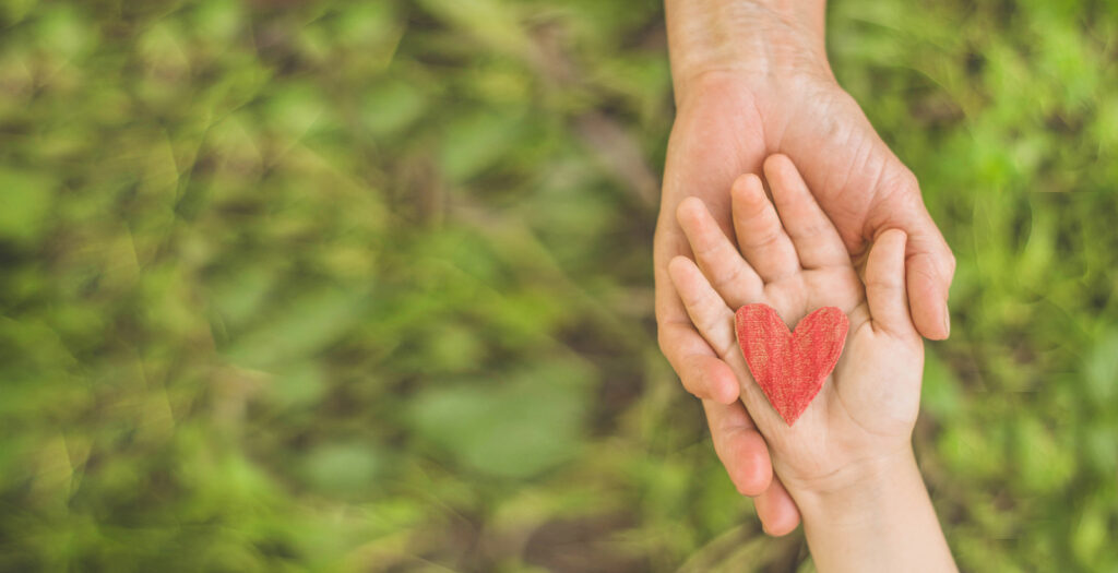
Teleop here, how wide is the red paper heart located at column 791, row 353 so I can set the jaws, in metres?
0.041 metres
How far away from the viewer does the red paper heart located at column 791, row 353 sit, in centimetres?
34.7 centimetres
